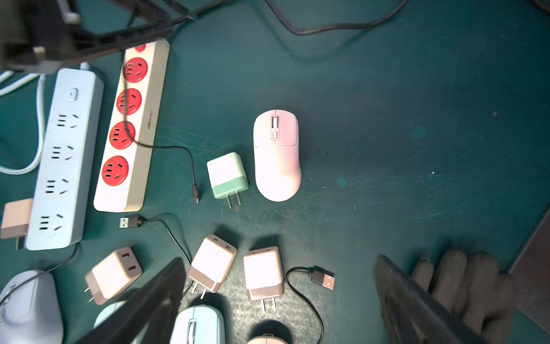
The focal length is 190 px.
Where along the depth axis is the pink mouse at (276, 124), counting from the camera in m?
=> about 0.246 m
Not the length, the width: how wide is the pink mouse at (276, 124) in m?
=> about 0.055 m
